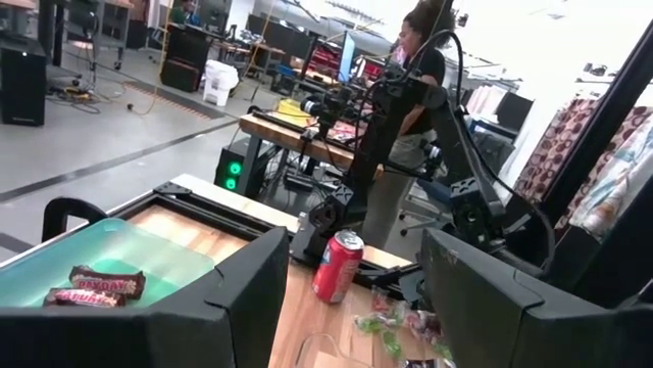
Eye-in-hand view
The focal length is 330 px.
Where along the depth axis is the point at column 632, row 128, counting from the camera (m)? roughly 2.7 m
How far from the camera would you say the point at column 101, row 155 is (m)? roughly 2.6 m
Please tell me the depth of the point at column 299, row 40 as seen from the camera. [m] roughly 5.2 m
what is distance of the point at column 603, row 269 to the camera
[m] roughly 2.0 m
